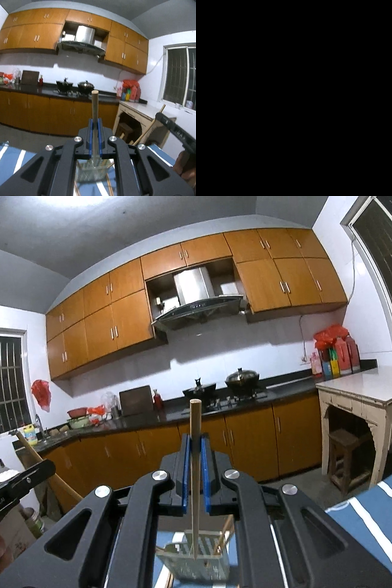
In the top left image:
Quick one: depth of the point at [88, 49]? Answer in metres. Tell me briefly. Estimated at 1.52 metres.
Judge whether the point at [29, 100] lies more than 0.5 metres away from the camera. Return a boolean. True
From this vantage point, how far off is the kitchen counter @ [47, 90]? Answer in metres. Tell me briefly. Estimated at 1.43 metres.
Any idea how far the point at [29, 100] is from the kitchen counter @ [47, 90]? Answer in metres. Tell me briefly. About 0.37 metres.
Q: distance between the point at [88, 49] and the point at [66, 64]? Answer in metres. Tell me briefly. I get 0.58 metres.
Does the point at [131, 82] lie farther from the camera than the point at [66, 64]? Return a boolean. True
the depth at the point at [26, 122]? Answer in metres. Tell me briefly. That's 1.21 metres.
